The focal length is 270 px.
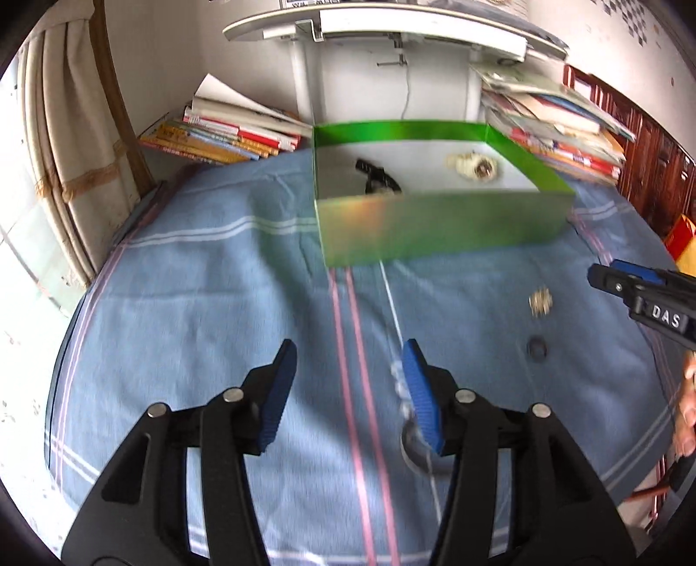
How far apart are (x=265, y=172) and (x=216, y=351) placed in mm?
291

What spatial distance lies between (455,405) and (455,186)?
32.0cm

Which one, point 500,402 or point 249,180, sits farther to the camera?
point 249,180

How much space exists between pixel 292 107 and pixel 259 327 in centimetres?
47.6

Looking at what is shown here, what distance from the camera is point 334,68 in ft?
1.386

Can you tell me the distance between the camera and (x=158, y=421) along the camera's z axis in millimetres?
58

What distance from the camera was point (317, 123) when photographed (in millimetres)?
515

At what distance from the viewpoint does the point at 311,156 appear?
1.289ft

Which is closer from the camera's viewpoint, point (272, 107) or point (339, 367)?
point (339, 367)

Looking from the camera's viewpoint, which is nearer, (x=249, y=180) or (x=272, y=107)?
(x=249, y=180)

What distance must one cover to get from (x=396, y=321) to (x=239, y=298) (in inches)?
5.42

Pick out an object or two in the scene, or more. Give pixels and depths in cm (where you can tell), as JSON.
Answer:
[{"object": "small gold trinket", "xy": [541, 302], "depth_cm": 18.7}, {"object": "curtain", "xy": [64, 129]}, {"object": "dark ring", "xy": [537, 348]}, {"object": "green box", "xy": [440, 227], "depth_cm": 21.7}, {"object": "white shelf", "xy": [391, 25]}, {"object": "thin white cord", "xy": [391, 294]}]

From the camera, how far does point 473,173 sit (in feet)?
1.051

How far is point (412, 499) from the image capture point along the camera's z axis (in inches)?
4.56

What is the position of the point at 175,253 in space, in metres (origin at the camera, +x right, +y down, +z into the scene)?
(-0.212, -0.029, 0.279)

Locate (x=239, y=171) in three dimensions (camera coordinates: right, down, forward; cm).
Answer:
(-18.0, -17.5, 39.4)

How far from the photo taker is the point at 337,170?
0.353 meters

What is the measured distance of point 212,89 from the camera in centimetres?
29.0
